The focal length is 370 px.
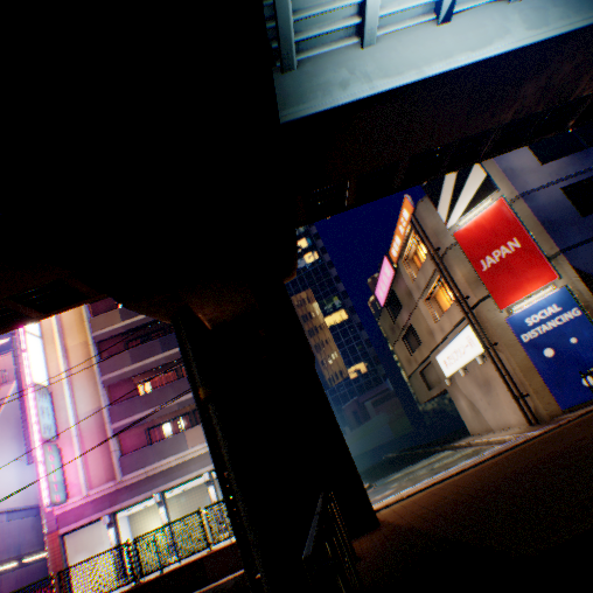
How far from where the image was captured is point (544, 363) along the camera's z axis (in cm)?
1452

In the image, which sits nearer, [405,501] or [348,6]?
[348,6]

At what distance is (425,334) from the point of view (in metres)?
24.2

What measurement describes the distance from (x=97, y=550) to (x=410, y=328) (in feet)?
81.9

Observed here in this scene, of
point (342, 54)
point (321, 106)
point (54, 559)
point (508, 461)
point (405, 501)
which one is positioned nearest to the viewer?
point (321, 106)

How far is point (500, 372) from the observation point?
53.2 ft

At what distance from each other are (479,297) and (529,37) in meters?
10.9

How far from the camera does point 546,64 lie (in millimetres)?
8469

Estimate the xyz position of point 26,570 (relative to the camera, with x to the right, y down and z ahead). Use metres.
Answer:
(-16.76, 17.15, 23.25)

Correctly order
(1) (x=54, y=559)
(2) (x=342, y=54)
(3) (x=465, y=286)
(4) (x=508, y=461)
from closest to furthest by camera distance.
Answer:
(2) (x=342, y=54)
(4) (x=508, y=461)
(3) (x=465, y=286)
(1) (x=54, y=559)

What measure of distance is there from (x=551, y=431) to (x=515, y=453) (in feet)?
6.21

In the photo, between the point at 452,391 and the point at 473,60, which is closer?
the point at 473,60

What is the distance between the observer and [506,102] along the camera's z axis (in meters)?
9.05

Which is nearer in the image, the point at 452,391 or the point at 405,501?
the point at 405,501

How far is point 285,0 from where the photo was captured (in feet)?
22.4

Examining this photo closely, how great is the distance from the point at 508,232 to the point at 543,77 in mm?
8256

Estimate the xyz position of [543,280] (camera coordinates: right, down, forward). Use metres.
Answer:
(10.20, -0.61, 14.79)

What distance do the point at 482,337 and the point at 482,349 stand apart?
95cm

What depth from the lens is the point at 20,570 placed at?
22888 millimetres

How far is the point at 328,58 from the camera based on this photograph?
8.03 m

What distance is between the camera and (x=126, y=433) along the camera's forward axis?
23720 mm

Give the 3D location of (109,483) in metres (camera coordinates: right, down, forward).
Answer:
(-10.62, 10.77, 21.34)

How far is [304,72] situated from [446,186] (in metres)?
12.4
